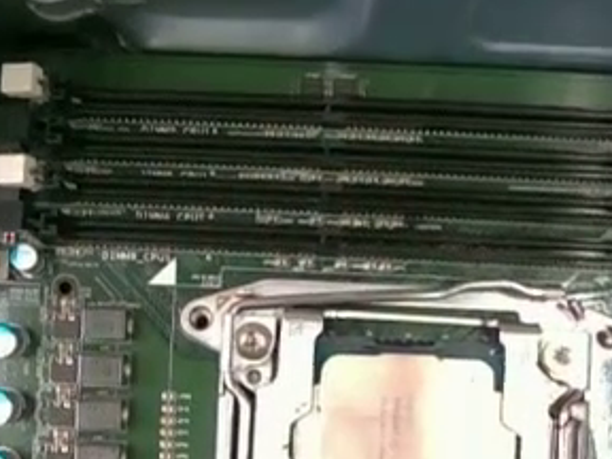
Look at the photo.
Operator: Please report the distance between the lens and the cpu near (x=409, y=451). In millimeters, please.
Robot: approximately 185 mm
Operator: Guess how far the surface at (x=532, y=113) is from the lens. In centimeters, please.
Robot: approximately 20.6 cm
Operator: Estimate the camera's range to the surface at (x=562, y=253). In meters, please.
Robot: approximately 0.201 m
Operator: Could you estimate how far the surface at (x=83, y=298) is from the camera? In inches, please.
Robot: approximately 7.7 in
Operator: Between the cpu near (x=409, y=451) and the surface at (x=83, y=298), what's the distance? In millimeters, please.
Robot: approximately 83 mm
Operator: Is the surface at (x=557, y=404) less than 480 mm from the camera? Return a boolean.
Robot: true
